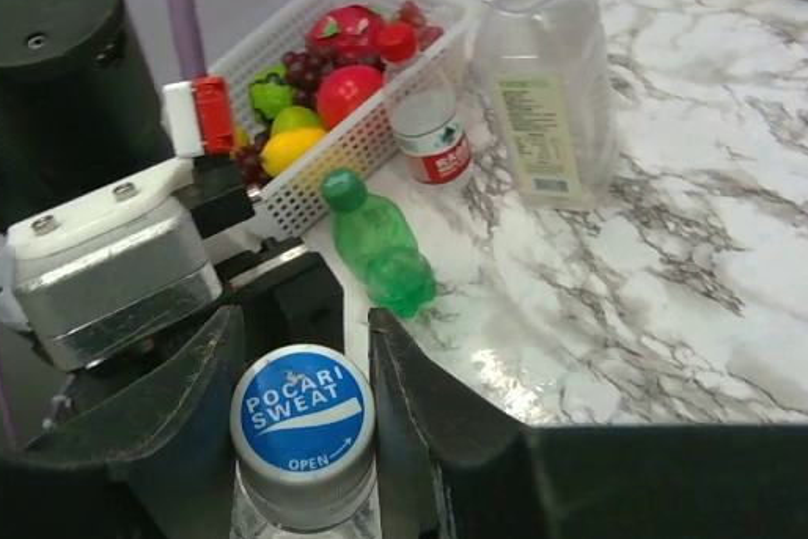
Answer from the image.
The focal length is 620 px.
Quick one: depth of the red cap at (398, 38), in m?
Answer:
0.500
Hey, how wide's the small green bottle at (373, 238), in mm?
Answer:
58
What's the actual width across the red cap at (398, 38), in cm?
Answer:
3.2
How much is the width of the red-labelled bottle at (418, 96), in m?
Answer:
0.062
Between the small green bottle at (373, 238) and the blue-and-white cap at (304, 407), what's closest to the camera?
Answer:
blue-and-white cap
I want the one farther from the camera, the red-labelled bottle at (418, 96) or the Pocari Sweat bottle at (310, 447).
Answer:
red-labelled bottle
